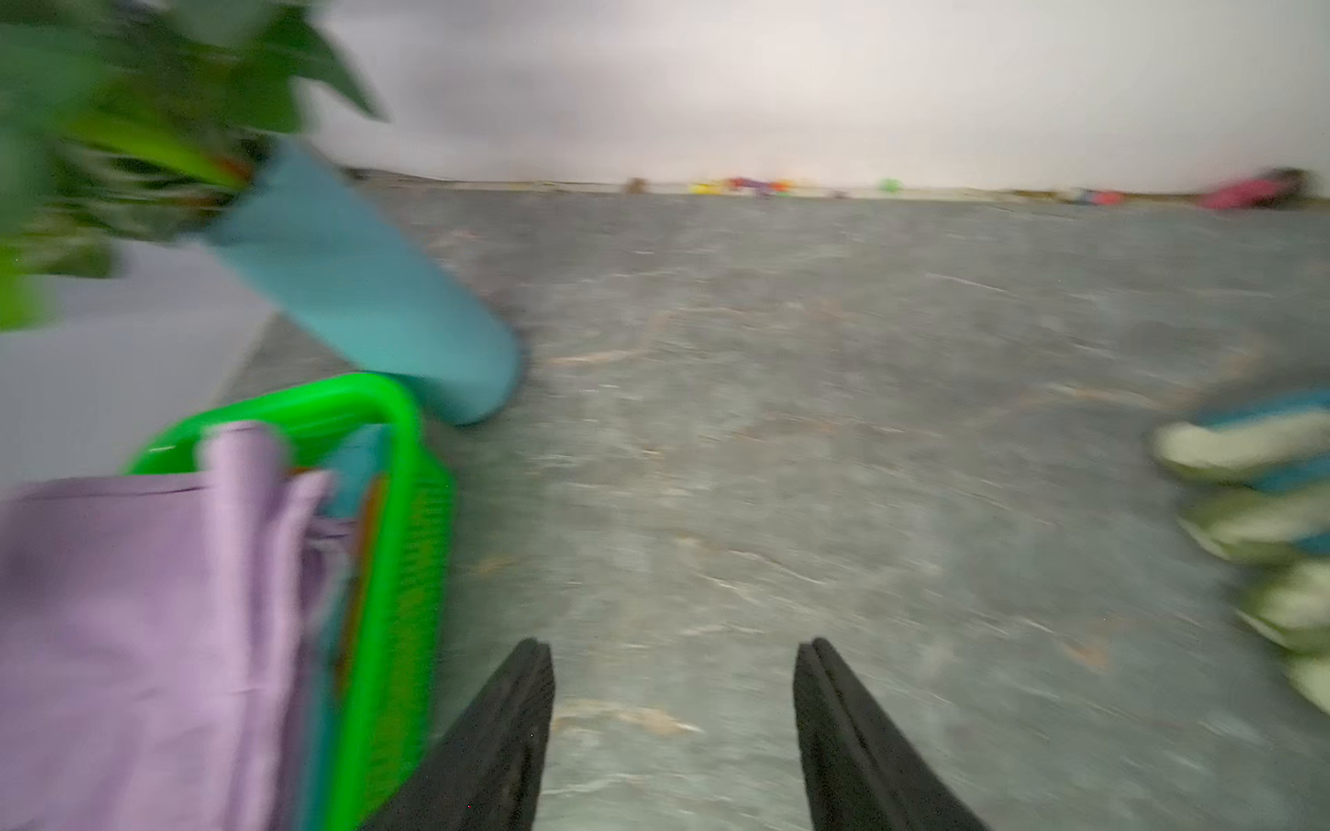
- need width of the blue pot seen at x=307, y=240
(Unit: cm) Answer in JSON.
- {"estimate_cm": 8}
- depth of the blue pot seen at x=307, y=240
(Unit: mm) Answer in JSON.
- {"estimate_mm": 261}
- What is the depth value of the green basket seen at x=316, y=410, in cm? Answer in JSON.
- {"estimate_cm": 34}
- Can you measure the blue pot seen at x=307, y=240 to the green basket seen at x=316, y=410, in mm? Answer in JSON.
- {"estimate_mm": 134}
